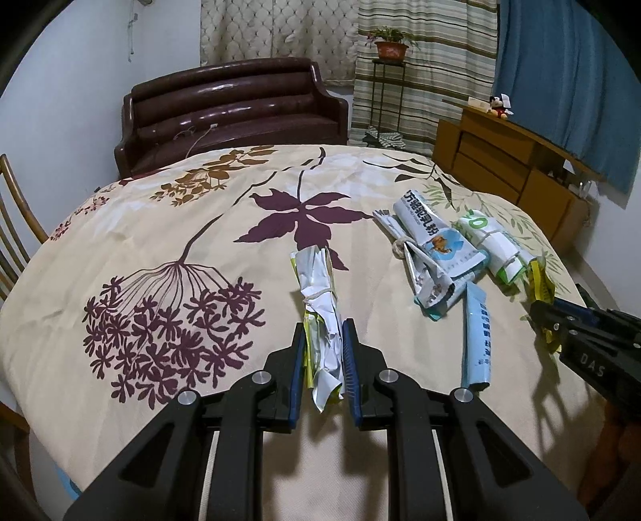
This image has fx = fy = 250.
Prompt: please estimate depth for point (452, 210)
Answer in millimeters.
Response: Approx. 261 millimeters

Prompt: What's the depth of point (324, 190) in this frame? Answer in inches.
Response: Approx. 10.7 inches

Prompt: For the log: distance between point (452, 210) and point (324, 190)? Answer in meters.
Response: Approx. 0.155 meters

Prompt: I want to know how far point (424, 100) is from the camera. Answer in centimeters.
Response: Approx. 182.5 centimeters

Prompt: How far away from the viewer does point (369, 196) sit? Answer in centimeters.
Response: Approx. 26.8 centimeters

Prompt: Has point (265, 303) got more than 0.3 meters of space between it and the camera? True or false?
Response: False

